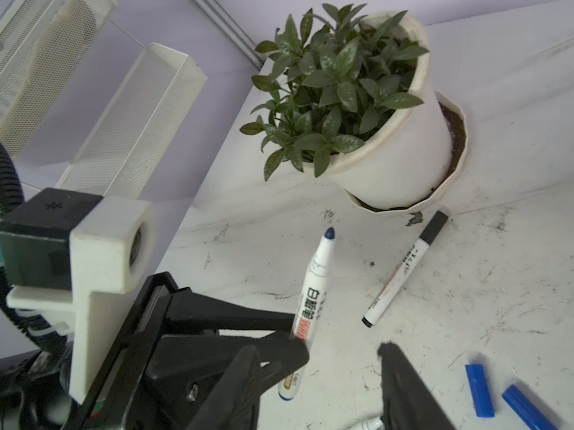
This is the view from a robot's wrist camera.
Which side of the image has the blue cap at pixel (x=515, y=399) in it, right or left?
right

When packing items in order from the camera's right side to its left side, would the gripper be packed after the black cap at pixel (x=439, y=218)?
yes

If the camera were level and pointing due south, would the black cap at pixel (x=439, y=218) be toward the west or east?
west

